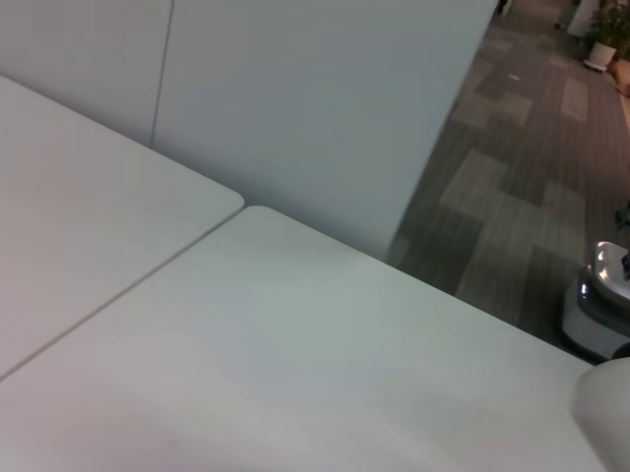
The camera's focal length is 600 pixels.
Question: Is point 533,22 further away from the camera than point 611,106? Answer yes or no.
Answer: yes

Question: How much further from the lens than point 375,29 is the grey floor at 513,198?
Answer: 225 cm

Question: From the camera, how far is point 515,193?
Answer: 304 cm

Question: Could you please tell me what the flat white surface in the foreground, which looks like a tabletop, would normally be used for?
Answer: It would normally be used for working at or placing things on.

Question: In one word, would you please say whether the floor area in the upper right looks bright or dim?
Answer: Dim

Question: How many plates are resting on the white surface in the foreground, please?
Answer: There are none.

